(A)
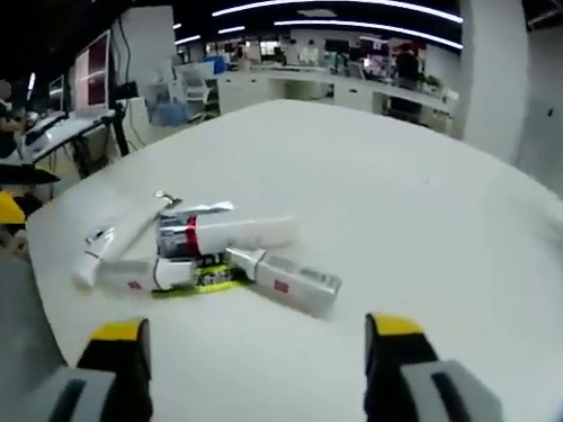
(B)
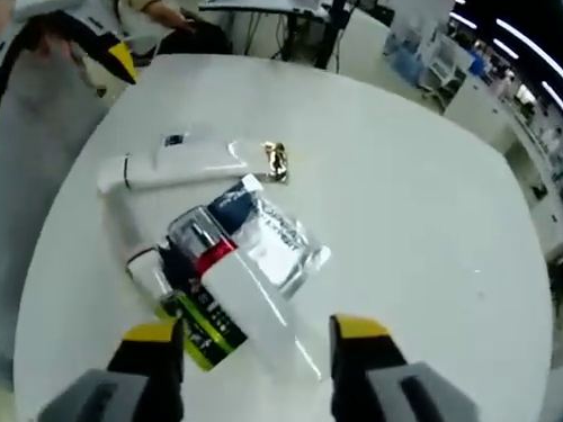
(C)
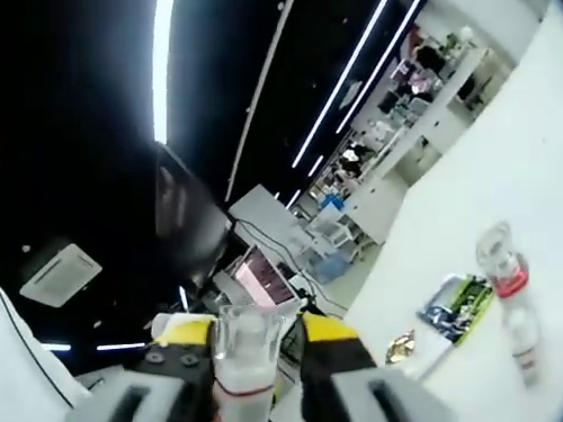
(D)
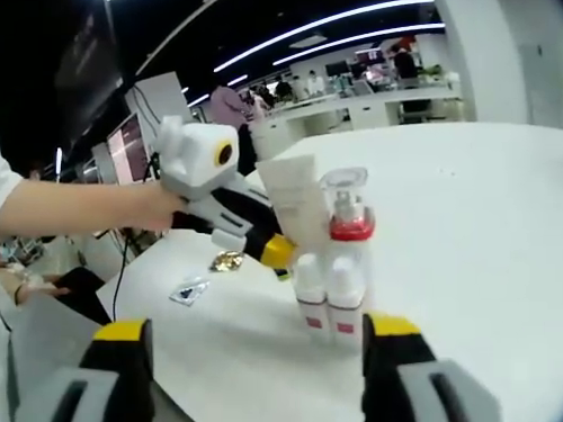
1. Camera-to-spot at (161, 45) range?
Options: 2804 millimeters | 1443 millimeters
2804 millimeters
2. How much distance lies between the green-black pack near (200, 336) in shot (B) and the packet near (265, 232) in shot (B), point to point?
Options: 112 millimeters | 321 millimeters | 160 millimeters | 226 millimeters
112 millimeters
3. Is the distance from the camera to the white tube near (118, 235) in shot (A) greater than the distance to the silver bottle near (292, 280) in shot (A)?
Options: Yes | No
Yes
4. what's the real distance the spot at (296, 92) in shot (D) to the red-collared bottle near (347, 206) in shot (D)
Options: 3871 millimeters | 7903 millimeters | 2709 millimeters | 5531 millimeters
5531 millimeters
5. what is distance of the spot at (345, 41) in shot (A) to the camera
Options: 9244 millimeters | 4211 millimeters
4211 millimeters
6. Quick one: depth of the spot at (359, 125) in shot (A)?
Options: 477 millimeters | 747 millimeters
747 millimeters
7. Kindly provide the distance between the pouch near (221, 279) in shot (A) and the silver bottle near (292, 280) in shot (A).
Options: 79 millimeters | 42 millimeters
79 millimeters
